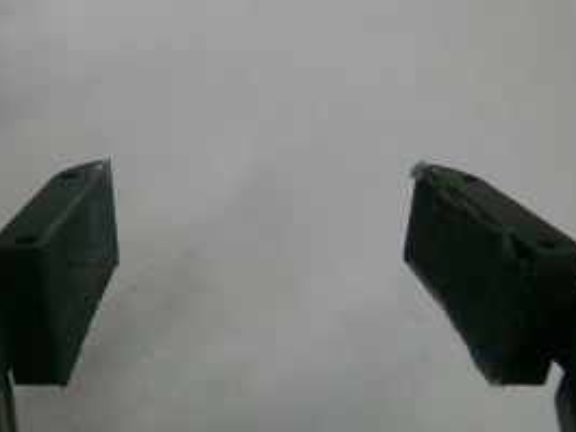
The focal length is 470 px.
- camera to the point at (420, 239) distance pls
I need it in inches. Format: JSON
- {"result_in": 4.2}
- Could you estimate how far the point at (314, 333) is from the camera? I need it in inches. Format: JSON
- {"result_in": 5.7}
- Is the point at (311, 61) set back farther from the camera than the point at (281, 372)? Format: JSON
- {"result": true}
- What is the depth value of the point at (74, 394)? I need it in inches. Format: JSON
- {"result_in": 4.6}
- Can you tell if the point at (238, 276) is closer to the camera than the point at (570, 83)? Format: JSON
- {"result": true}
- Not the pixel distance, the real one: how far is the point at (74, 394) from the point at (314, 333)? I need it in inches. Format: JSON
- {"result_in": 2.7}
